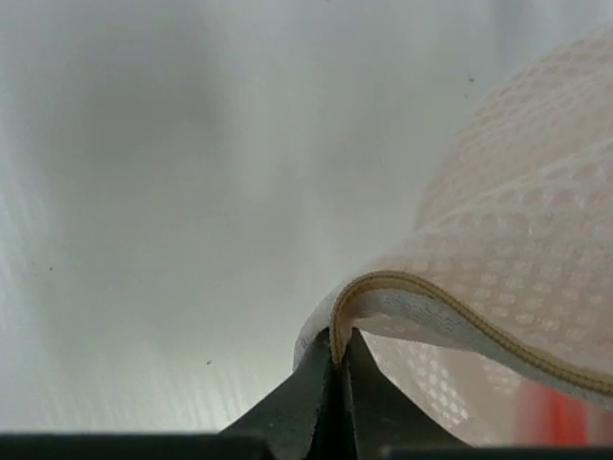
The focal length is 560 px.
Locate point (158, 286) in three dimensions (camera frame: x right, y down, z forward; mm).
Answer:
(-52, 20, 197)

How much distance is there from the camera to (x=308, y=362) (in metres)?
0.115

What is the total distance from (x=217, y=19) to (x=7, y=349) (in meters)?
0.130

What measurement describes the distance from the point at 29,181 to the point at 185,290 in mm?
61

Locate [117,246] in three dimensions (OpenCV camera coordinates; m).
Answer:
(-0.063, 0.006, 0.190)

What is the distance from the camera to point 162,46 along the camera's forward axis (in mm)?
194

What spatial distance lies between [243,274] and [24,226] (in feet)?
0.246

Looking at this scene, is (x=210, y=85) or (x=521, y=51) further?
(x=521, y=51)

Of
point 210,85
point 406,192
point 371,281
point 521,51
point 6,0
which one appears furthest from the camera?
point 521,51

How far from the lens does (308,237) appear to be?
22.6 cm

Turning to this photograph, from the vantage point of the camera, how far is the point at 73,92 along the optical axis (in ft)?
0.595

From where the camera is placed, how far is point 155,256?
0.196 metres

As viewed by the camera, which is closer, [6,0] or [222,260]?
[6,0]

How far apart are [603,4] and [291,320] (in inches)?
10.09

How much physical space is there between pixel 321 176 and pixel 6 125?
111 mm

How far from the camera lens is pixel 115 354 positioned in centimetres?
19.1

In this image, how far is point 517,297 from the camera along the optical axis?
0.122m

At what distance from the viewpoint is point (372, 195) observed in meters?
0.240

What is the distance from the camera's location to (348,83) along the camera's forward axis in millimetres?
231

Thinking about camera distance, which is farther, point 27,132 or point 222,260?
point 222,260

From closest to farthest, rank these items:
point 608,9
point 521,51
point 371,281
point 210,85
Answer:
1. point 371,281
2. point 210,85
3. point 521,51
4. point 608,9

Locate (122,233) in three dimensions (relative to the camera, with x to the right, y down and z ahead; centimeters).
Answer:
(-6.1, 0.2, 19.1)

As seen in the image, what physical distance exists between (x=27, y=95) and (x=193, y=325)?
91 millimetres
